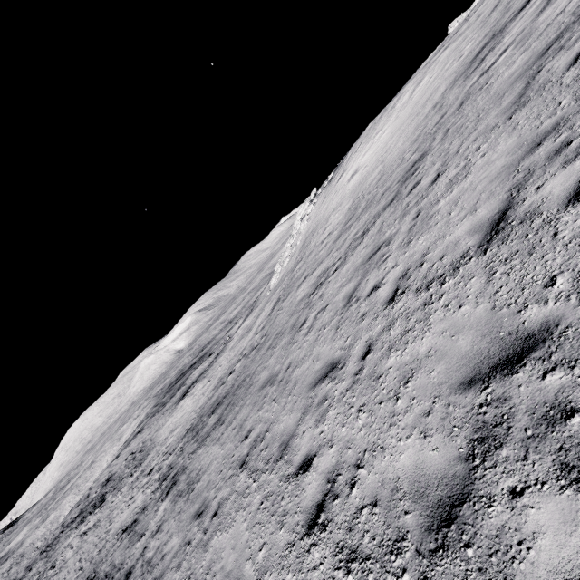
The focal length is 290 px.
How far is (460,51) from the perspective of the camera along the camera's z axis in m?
14.0

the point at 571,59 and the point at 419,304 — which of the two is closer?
the point at 419,304

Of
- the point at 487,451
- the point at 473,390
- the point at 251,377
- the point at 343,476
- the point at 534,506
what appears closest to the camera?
the point at 534,506

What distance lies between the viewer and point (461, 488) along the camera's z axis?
9.20 ft

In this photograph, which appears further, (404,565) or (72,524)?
(72,524)

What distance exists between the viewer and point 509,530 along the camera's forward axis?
2314 millimetres

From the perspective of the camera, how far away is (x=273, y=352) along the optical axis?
1220 centimetres

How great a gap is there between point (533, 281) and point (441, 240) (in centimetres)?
251

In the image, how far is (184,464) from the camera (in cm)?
1403

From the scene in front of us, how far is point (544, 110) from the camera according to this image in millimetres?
5461

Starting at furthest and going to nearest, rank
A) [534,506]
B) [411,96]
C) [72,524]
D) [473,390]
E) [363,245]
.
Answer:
1. [72,524]
2. [411,96]
3. [363,245]
4. [473,390]
5. [534,506]

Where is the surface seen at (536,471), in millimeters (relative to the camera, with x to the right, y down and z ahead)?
(2028, 1498, 2391)

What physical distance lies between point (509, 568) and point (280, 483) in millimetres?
4243

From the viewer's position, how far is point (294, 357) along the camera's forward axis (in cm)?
935

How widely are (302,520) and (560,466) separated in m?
3.65

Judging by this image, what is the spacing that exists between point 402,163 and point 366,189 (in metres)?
2.85

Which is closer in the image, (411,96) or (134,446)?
(411,96)

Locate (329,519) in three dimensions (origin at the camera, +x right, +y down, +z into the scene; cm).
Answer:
(55, 318, 401)

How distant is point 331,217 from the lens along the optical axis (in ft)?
58.4

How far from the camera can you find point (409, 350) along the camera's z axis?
4.68 m

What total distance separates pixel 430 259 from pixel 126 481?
3218 centimetres

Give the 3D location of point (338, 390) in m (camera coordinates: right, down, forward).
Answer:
(0.97, 2.01, 5.82)

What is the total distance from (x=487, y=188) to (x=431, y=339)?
132 inches
